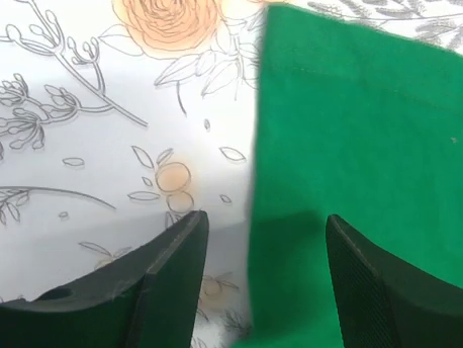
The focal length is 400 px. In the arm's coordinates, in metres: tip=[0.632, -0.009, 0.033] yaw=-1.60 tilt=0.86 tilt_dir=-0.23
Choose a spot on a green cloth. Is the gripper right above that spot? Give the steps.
Green cloth: pixel (460, 160)
Where the gripper would land: (259, 218)
Offset right in the image ≈ 0.089 m
Offset up in the image ≈ 0.024 m
Image right, in the arm's axes = (cos(yaw), sin(yaw)) = (cos(-1.60), sin(-1.60)) = (-0.029, -1.000)
Image up, in the arm's axes = (-sin(yaw), cos(yaw)) = (1.000, -0.029)
Move = offset right · image right + offset up · image up = 0.089 · (-0.029, -1.000) + 0.024 · (1.000, -0.029) = (0.021, -0.090) m
Target = tip + move = (0.632, -0.009) + (0.021, -0.090) = (0.653, -0.099) m
Distance to move = √(0.021² + (-0.090)²) = 0.092 m
Lined up (within 0.02 m)? 0.092 ≥ 0.02, so no
